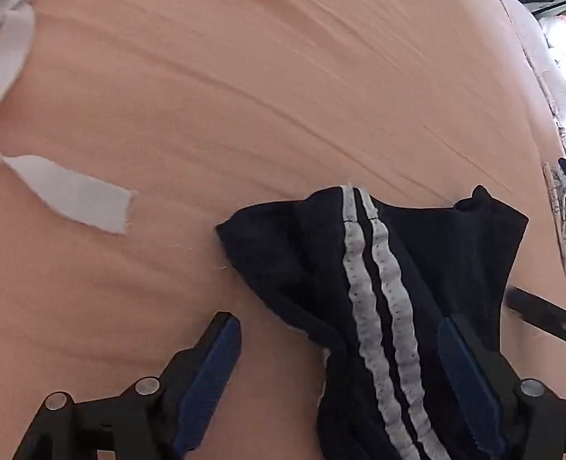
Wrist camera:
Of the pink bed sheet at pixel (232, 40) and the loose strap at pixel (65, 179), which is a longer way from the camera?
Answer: the pink bed sheet
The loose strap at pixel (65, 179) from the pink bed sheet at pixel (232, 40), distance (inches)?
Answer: about 4.3 in
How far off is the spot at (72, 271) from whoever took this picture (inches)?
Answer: about 4.0 in
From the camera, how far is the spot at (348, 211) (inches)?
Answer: about 5.7 in
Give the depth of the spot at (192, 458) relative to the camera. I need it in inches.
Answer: about 4.1 in
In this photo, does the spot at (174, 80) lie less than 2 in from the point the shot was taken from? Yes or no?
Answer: no
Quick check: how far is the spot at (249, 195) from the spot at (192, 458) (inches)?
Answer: about 4.3 in
